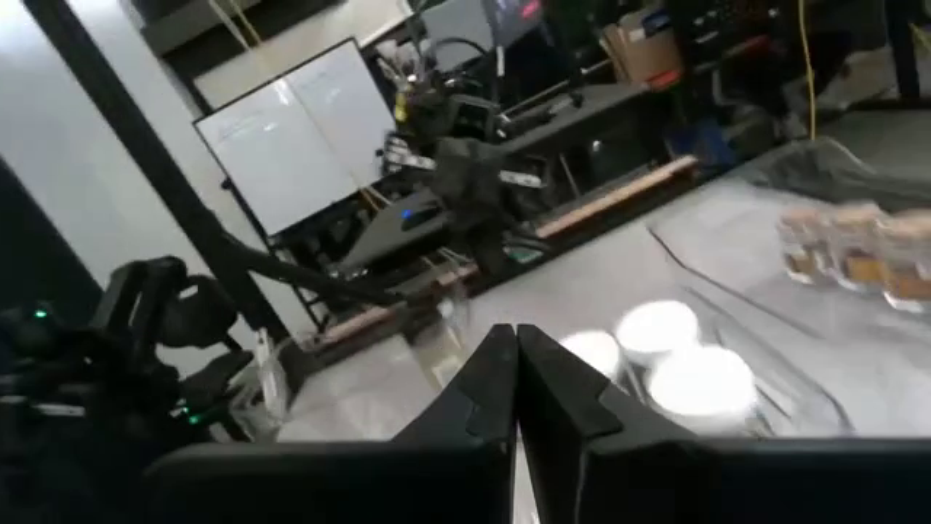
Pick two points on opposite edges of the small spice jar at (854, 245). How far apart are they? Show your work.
Physical size ≈ 6.7 cm
Edges: (854, 205), (854, 290)
Size in pixels = 290 − 205 = 85 px
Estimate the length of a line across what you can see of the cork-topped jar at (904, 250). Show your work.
Physical size ≈ 6.6 cm
Edges: (904, 217), (904, 310)
Size in pixels = 310 − 217 = 93 px
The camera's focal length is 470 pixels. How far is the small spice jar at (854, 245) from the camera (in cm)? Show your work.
Depth = focal length × physical size ÷ size in pixels = 470 × 6.7 ÷ 85 = 37.0 cm
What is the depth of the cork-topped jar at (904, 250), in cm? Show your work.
Depth = focal length × physical size ÷ size in pixels = 470 × 6.6 ÷ 93 = 33.4 cm
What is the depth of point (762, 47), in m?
2.227
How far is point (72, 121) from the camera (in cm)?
226.4
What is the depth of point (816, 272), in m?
0.398
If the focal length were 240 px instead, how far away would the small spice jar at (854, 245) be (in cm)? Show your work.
Depth = focal length × physical size ÷ size in pixels = 240 × 6.7 ÷ 85 = 18.9 cm
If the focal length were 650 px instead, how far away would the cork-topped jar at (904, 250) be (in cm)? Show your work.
Depth = focal length × physical size ÷ size in pixels = 650 × 6.6 ÷ 93 = 46.1 cm
